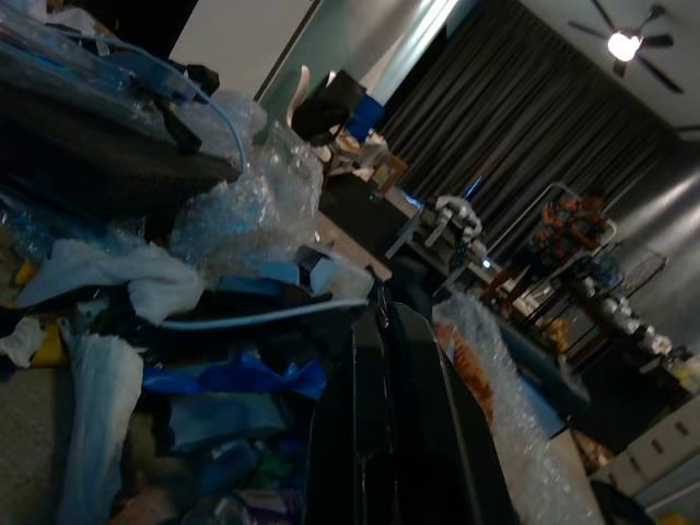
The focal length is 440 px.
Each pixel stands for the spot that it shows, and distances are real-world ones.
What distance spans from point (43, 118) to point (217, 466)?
21.5cm

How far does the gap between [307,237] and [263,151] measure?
0.096 m

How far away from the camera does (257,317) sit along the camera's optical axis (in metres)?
0.222

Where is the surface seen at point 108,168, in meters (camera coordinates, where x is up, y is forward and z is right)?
(0.047, 0.235, -0.127)

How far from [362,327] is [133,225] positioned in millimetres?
216

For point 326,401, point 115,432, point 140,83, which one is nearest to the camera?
point 326,401

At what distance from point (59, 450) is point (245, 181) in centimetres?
19.5

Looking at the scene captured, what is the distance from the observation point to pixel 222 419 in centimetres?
21.0

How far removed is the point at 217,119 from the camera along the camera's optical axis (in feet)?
1.199

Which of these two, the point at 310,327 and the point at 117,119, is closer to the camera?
the point at 310,327

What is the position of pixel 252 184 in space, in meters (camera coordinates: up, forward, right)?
(0.052, 0.315, -0.069)

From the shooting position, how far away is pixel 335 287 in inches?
11.26

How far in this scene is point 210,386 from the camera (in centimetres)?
21.8

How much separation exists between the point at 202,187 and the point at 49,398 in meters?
0.152

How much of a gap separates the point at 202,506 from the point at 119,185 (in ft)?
0.538

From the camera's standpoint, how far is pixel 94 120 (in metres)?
0.299

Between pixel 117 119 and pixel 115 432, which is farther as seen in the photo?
pixel 117 119

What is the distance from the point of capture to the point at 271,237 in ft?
0.982

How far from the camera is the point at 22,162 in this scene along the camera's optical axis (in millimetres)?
235

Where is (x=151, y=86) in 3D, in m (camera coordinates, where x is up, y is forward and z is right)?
(0.134, 0.350, -0.156)

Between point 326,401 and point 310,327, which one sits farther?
point 310,327

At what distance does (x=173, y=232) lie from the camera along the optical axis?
28.9 cm

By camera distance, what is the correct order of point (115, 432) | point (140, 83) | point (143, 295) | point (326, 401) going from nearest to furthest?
point (326, 401), point (115, 432), point (143, 295), point (140, 83)
